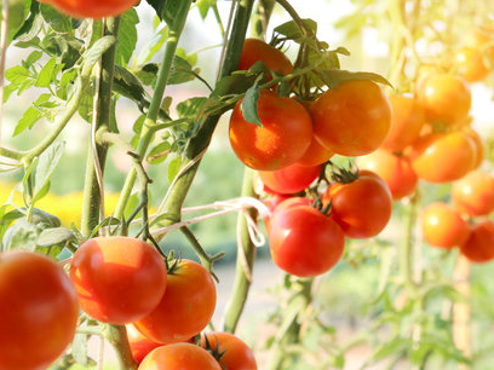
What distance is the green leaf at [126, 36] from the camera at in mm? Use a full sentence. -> The green leaf at [126, 36] has a depth from the camera of 763 mm.
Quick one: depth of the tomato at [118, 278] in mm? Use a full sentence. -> The tomato at [118, 278] is at a depth of 638 mm.
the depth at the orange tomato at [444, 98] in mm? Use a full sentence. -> The orange tomato at [444, 98] appears at a camera distance of 1041 mm.
